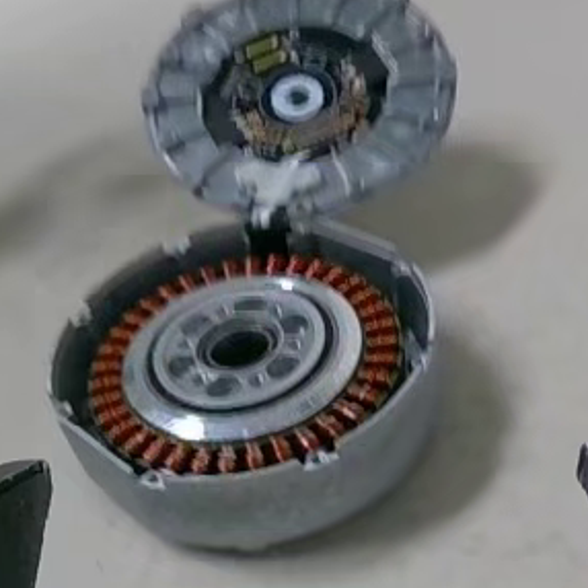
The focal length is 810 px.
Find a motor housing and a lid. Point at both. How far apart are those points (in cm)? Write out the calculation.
Motor housing: at (243, 381), depth ≈ 18.6 cm
Lid: at (297, 91), depth ≈ 24.0 cm
Offset across the image ≈ 8.9 cm
Depth offset = 24.0 - 18.6 = 5.4 cm
Total distance = sqrt(offset across the image^2 + depth offset^2) = sqrt(8.9^2 + 5.4^2) = 10.4 cm
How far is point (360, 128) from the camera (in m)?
0.23
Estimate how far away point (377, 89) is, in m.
0.24
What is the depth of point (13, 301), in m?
0.27
